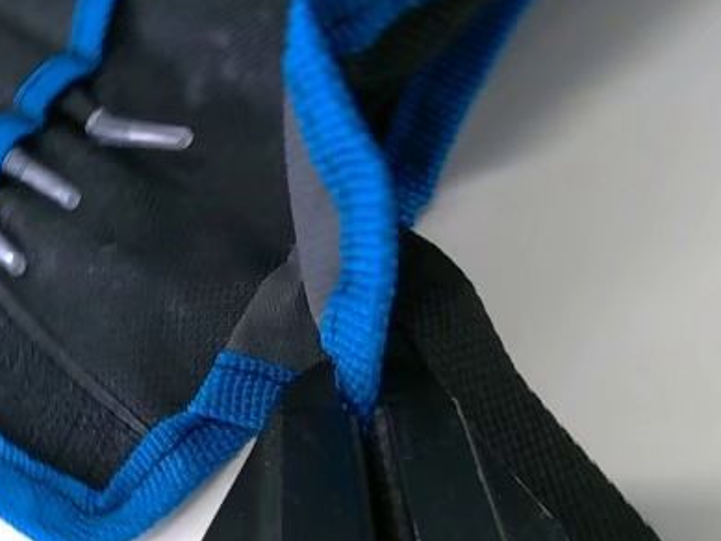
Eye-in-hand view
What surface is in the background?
A plain, light grey-white surface

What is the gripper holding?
The gripper's dark jaws are pinching a blue-edged part of the black fabric item.

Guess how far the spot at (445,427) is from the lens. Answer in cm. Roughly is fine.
7cm

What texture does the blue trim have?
The blue trim has a ribbed, woven texture.

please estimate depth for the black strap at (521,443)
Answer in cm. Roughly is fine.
9cm

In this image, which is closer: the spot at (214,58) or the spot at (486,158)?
the spot at (486,158)

